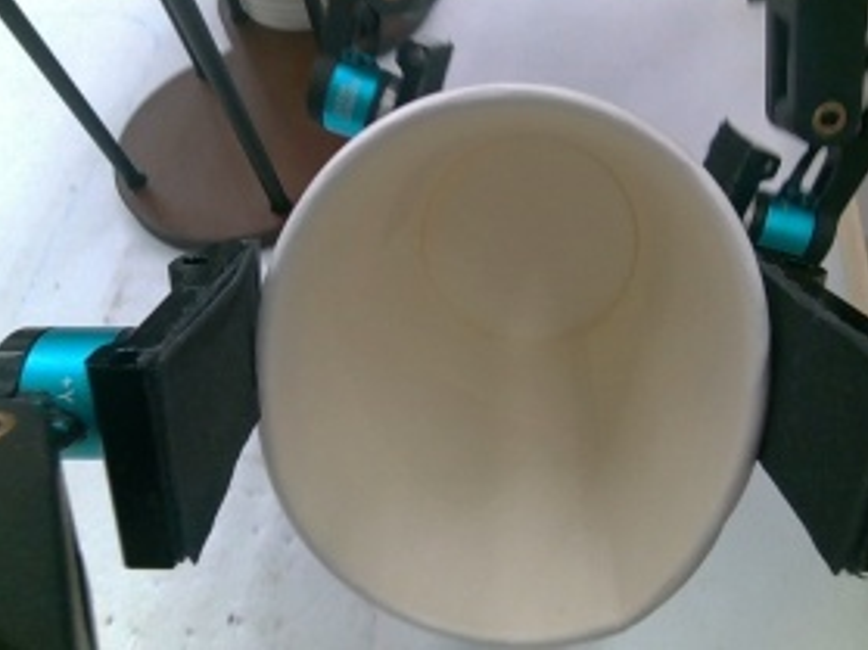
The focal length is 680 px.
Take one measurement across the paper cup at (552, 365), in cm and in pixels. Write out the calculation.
Actual size ≈ 6.3 cm
Edges: (259, 365), (763, 365)
Apparent size = 763 − 259 = 504 px
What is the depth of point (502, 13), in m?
0.32
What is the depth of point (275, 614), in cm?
19.5
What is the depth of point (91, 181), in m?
0.29
